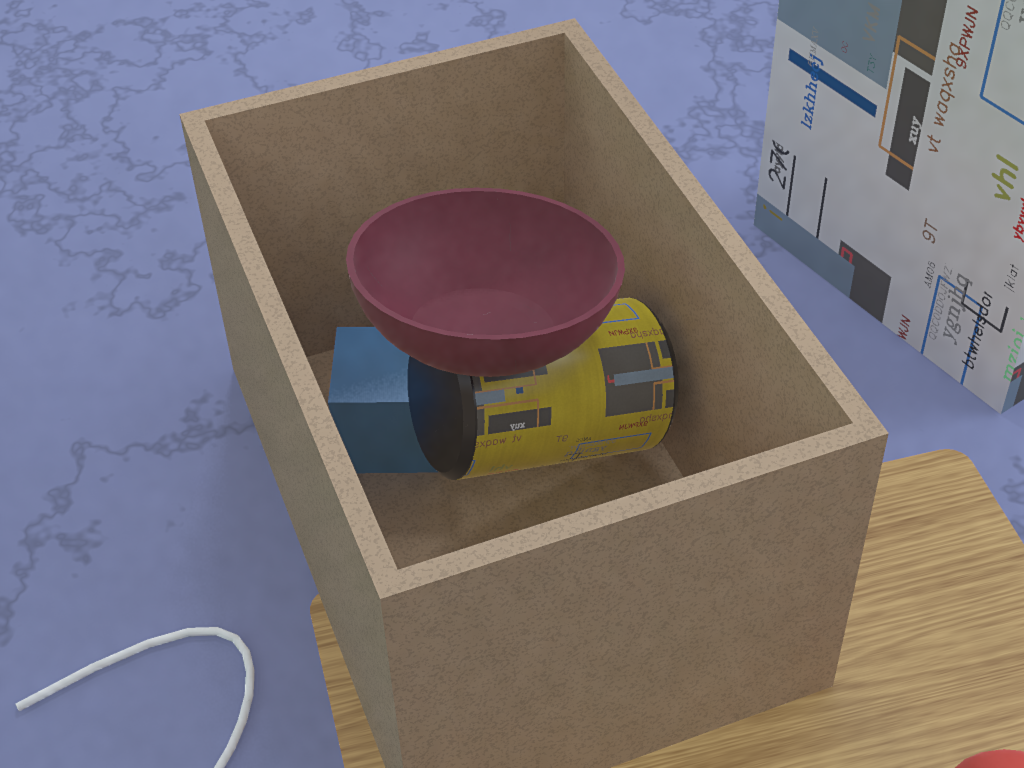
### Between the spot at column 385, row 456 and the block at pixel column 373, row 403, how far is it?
The block at pixel column 373, row 403 and the spot at column 385, row 456 sit about 0.039 metres from each other.

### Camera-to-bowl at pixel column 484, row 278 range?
The camera is separated from the bowl at pixel column 484, row 278 by 0.735 metres.

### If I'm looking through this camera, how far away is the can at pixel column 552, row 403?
Along the camera's viewing axis, the can at pixel column 552, row 403 is 0.716 metres out.

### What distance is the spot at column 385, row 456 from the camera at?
The z-distance from the camera to the spot at column 385, row 456 is 0.801 metres.

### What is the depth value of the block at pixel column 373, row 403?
The block at pixel column 373, row 403 appears at a camera distance of 0.773 metres.

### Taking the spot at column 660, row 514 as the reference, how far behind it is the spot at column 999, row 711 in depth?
Taking the spot at column 660, row 514 as the reference, the spot at column 999, row 711 is farther away by 0.131 metres.

